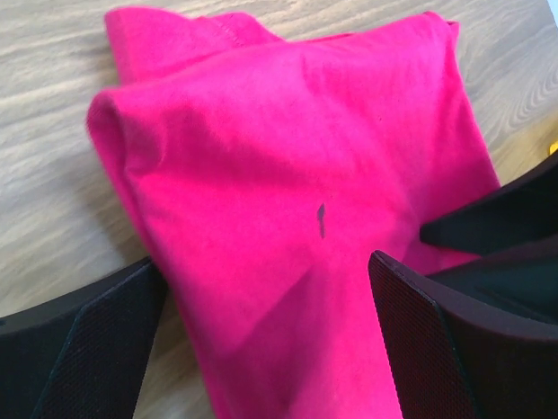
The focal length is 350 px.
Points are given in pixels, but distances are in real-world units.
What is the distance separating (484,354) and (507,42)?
16.39 inches

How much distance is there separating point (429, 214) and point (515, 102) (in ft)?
0.716

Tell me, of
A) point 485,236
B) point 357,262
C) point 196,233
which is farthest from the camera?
point 485,236

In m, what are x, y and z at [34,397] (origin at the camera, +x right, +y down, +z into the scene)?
(-0.049, 0.038, 0.070)

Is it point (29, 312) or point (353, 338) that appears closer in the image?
point (29, 312)

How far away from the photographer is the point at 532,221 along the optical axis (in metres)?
0.203

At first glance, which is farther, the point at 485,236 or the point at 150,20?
the point at 485,236

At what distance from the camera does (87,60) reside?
0.149 m

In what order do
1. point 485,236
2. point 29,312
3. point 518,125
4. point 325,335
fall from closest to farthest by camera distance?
point 29,312 < point 325,335 < point 485,236 < point 518,125

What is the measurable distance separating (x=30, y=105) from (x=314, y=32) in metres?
0.163

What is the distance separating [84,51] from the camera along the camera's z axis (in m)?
0.149

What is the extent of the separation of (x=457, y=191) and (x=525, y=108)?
0.213 meters

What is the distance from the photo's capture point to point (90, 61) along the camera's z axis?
0.150 meters

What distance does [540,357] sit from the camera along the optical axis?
49 mm

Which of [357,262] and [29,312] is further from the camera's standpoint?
[357,262]

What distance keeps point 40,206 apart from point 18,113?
0.036 m

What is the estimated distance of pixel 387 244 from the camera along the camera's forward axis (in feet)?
0.662

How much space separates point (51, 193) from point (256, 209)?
80 mm

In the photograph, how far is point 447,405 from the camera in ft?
0.256

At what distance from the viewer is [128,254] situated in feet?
0.481

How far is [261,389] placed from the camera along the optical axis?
139 millimetres

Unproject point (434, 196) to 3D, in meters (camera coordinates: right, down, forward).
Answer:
(0.104, -0.009, 0.234)

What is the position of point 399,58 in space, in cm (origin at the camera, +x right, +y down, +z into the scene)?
(7.0, -8.8, 20.4)
